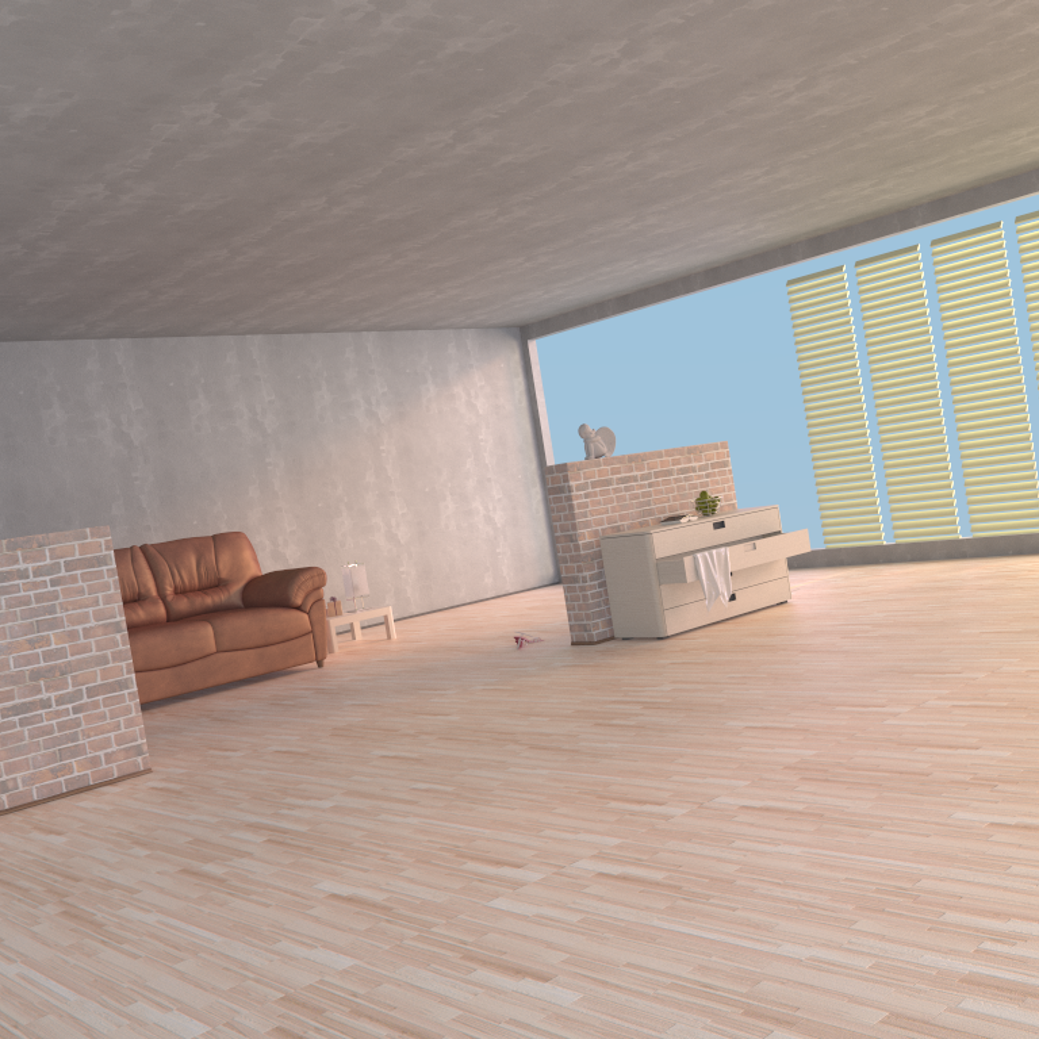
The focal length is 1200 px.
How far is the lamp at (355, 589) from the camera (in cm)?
893.5
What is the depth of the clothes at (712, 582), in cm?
667.6
